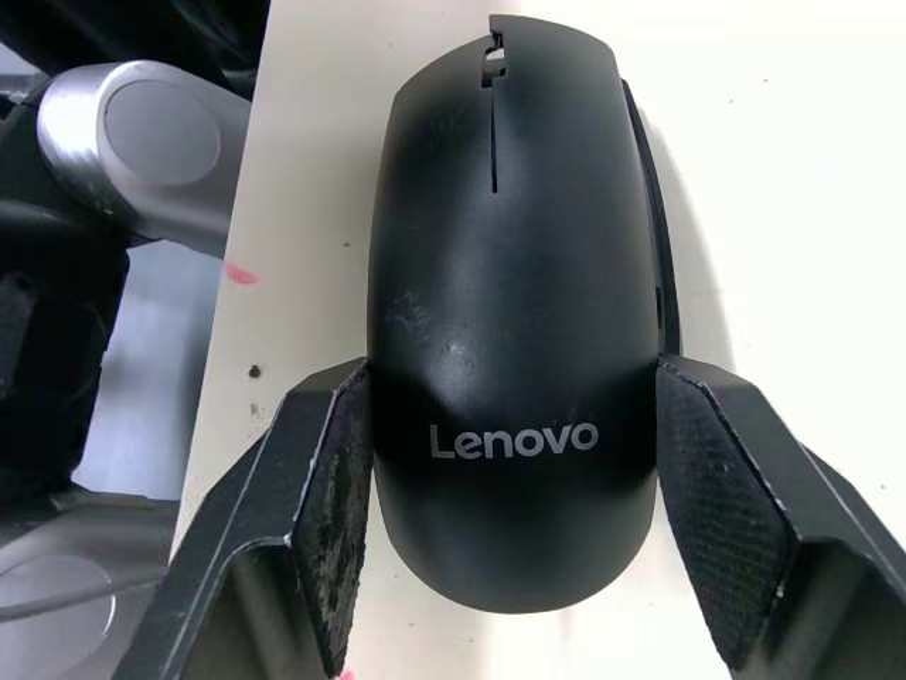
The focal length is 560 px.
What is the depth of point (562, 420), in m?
0.085
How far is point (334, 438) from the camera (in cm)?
7.1
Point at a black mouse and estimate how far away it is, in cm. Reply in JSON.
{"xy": [514, 332], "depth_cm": 8.7}
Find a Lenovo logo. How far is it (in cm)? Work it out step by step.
Location: (470, 445)
Endpoints: (430, 441), (598, 440)
Size in pixels = sqrt((598 - 430)**2 + (441 - 440)**2) = 168 px
Actual size ~ 2.6 cm
Distance = focal length * actual size / size in pixels = 560 * 2.6 / 168 = 8.7 cm
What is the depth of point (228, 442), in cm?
13.7
